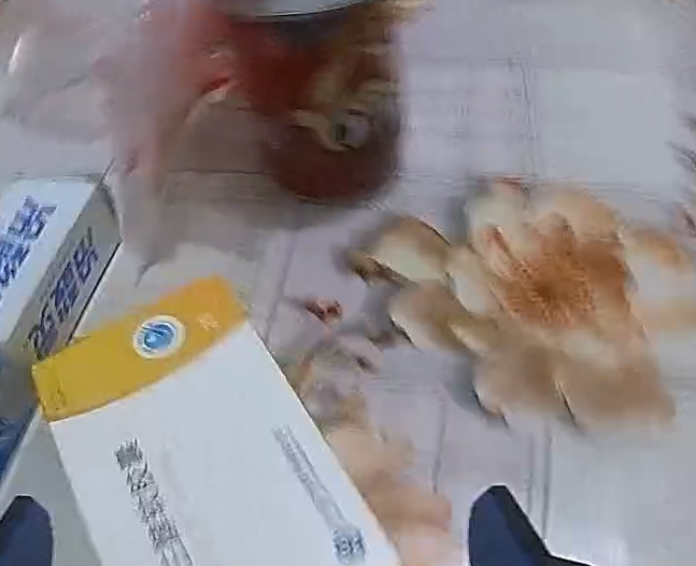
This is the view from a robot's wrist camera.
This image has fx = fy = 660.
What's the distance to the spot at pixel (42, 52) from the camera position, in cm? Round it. 34 cm
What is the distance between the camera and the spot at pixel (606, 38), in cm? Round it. 35 cm
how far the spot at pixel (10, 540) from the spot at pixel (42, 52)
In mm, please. 332 mm
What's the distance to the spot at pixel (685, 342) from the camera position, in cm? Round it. 22 cm
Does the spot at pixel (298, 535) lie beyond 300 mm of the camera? No
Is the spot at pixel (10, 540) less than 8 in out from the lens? Yes
